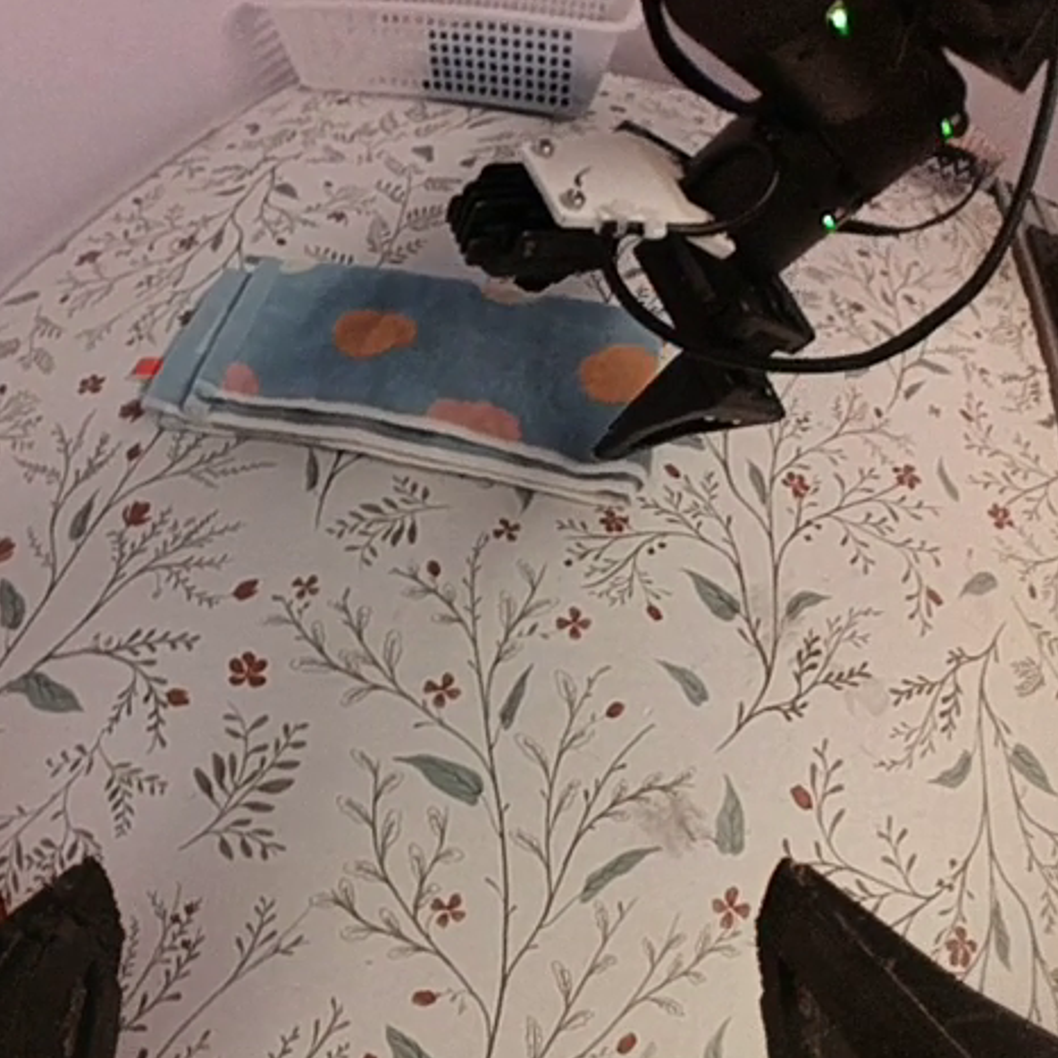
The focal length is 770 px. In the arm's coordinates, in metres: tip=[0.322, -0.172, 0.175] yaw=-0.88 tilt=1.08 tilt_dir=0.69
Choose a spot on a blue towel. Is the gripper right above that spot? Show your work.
Blue towel: pixel (457, 378)
Going straight down, the gripper lands at: (449, 981)
Gap right in the picture: about 0.007 m
Gap up in the picture: about 0.274 m
Picture right, in the arm's axes = (cos(yaw), sin(yaw)) = (cos(-0.88), sin(-0.88)) = (0.637, -0.771)
Picture up, in the arm's axes = (-sin(yaw), cos(yaw)) = (0.771, 0.637)
Move = gap right * picture right + gap up * picture up = 0.007 * (0.637, -0.771) + 0.274 * (0.771, 0.637) = (0.216, 0.169) m
Target = tip + move = (0.322, -0.172) + (0.216, 0.169) = (0.538, -0.003) m
Length of the move = sqrt(0.216^2 + 0.169^2) = 0.274 m
Lined up (within 0.02 m)? 0.274 >= 0.02, so no
